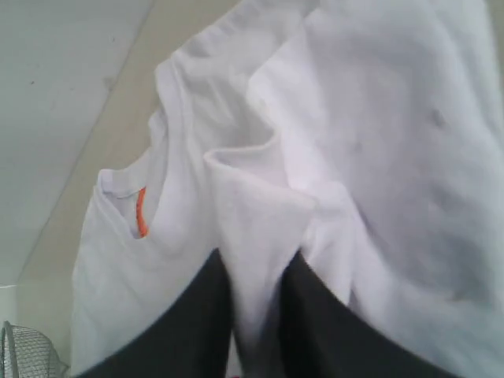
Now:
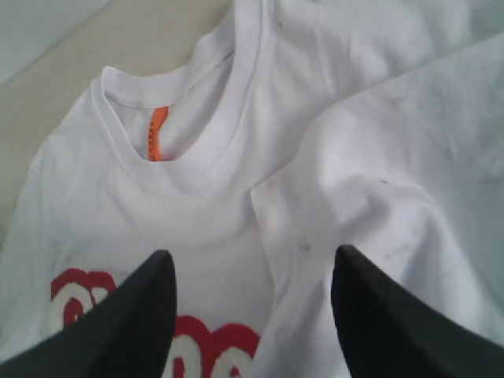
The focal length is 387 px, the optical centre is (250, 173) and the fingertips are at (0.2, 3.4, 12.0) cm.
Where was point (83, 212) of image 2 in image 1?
[109, 306]
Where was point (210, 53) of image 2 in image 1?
[157, 128]
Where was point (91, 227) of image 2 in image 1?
[116, 318]
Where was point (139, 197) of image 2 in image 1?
[141, 275]
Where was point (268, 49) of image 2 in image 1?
[188, 107]
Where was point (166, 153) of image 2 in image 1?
[149, 226]
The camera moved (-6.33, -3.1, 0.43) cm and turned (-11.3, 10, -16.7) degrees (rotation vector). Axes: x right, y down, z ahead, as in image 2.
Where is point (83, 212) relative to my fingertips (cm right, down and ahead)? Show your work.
Match in image 1: (109, 306)
Lens distortion: small
Without the rotation = (109, 306) rotated by (11.3, -10, 16.7) degrees = (10, 176)
Disparity in x = 10 - 83 = -73 px
Pixels from centre = 10 - 250 = -240 px
Depth = (focal length * move right - pixels from centre * move ahead) / disparity = (387 * (-6.33) - (-240) * 0.43) / (-73) = (-2449.71 - (-103.2)) / (-73) = -2346.51 / (-73) = 32.1 cm
Right of the camera ~ -13.7 cm
Down from the camera ~ 3.2 cm
Offset = (right, down, depth) - fingertips = (-13.7, 3.2, 32.1) - (0.2, 3.4, 12.0) = (-13.9, -0.2, 20.1) cm
Would closing now pinch that exact spot? no
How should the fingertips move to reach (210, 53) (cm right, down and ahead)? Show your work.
Match in image 1: (157, 128)
Lens distortion: small
Without the rotation = (157, 128) rotated by (11.3, -10, 16.7) degrees = (106, 5)
Disparity in x = 106 - 210 = -104 px
Pixels from centre = 106 - 250 = -144 px
Depth = (focal length * move right - pixels from centre * move ahead) / disparity = (387 * (-6.33) - (-144) * 0.43) / (-104) = (-2449.71 - (-61.92)) / (-104) = -2387.79 / (-104) = 23.0 cm
Right of the camera = (x - centre x) * depth / focal length = (210 - 250) * 23.0 / 387 = -2.4 cm
Down from the camera = (y - centre y) * depth / focal length = (53 - 173) * 23.0 / 387 = -7.1 cm
Offset = (right, down, depth) - fingertips = (-2.4, -7.1, 23.0) - (0.2, 3.4, 12.0) = (-2.6, -10.5, 11.0) cm
Would closing now pinch that exact spot? no
